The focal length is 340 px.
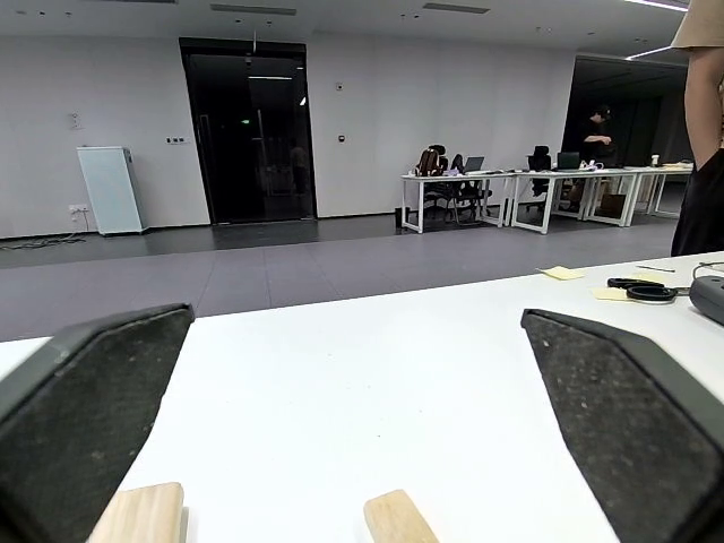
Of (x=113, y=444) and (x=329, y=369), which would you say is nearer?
(x=113, y=444)

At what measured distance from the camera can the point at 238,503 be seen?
7.21 inches

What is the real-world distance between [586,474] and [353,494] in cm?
14.6

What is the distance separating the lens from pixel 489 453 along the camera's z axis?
0.216 m

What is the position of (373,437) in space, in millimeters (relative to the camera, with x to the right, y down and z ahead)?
(8, 97, 229)

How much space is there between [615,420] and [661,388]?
1.3cm

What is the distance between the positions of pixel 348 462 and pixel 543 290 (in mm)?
415

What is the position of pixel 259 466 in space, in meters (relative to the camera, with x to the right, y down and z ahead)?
(-0.061, 0.106, 0.208)

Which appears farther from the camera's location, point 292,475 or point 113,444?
point 292,475

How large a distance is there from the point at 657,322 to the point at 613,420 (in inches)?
17.49

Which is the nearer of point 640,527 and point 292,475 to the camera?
point 640,527

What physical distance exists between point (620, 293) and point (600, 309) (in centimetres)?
7.6

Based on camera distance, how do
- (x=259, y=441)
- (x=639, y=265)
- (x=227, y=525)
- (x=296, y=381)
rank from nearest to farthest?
(x=227, y=525)
(x=259, y=441)
(x=296, y=381)
(x=639, y=265)

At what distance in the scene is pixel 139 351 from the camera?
76mm

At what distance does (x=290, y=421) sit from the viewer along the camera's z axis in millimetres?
244

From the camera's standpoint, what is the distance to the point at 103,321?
2.72 inches

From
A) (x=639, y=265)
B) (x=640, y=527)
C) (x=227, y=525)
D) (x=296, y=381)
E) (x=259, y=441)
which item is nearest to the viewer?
(x=640, y=527)

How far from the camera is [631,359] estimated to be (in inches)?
2.41

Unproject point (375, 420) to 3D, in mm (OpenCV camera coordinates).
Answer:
(10, 92, 245)

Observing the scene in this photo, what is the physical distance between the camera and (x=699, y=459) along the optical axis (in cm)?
4.6

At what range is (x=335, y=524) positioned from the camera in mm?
172

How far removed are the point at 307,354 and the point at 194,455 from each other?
0.435 feet

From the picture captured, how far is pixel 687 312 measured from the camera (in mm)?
416
